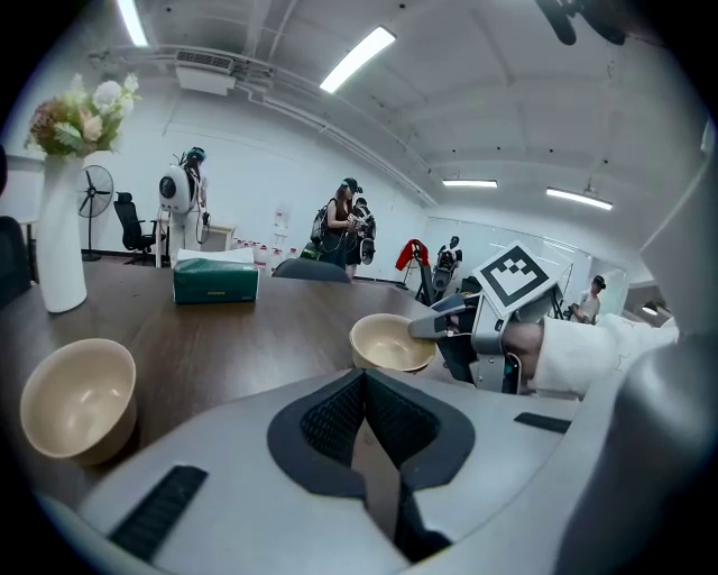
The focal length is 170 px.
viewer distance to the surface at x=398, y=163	11.1ft.
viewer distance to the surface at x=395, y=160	10.9ft.
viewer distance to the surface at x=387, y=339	0.9ft.
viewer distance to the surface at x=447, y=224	14.1ft.
